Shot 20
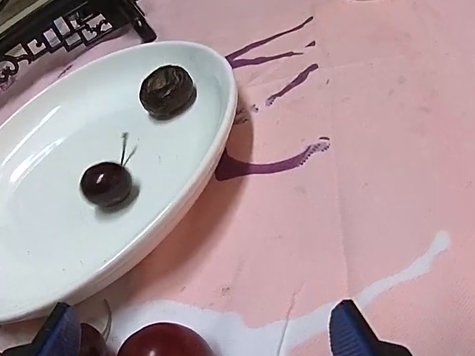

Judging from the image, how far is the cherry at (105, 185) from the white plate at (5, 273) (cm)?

9.7cm

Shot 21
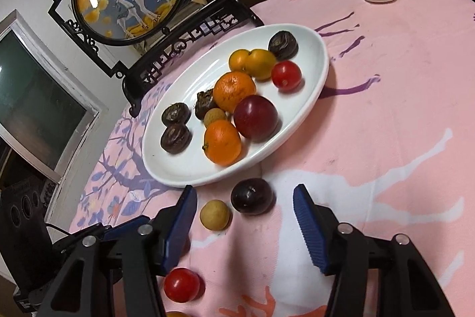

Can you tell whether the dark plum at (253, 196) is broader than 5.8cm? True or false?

false

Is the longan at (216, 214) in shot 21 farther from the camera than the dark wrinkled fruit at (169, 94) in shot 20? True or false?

false

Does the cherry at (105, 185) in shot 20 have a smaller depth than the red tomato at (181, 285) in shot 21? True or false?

false

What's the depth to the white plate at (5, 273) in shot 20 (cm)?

23.9cm

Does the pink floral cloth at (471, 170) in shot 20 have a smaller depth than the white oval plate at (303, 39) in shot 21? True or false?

true

